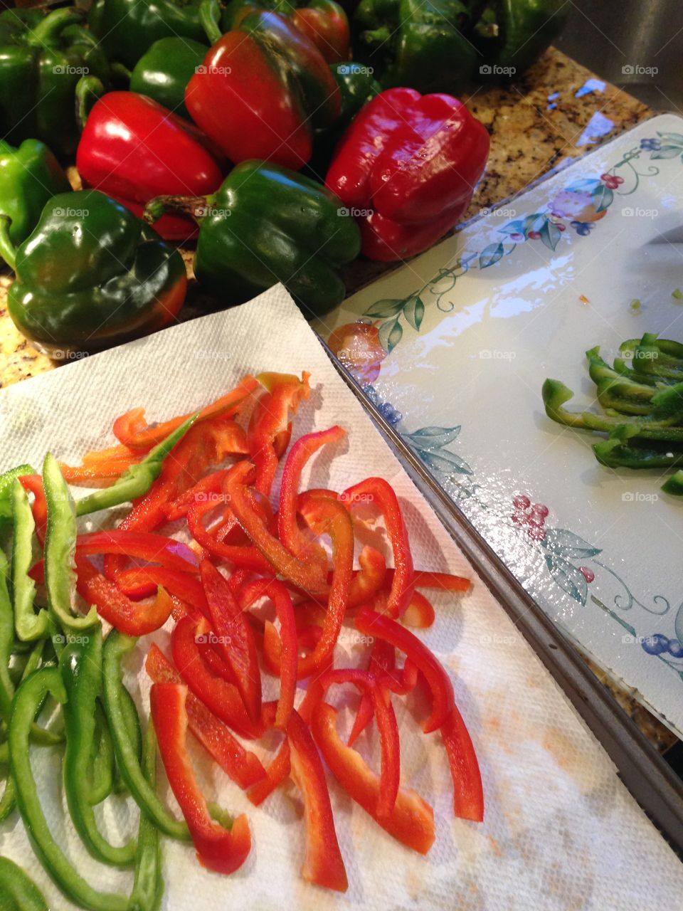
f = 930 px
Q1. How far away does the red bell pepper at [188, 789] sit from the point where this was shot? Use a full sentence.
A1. The estimated depth of the red bell pepper at [188, 789] from the camera is 32.3 centimetres.

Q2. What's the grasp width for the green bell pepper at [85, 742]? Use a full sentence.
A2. To grasp the green bell pepper at [85, 742], the gripper must open about 1.0 centimetres.

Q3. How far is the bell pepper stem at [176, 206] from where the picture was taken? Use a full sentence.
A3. Along the camera's viewing axis, the bell pepper stem at [176, 206] is 45.4 centimetres out.

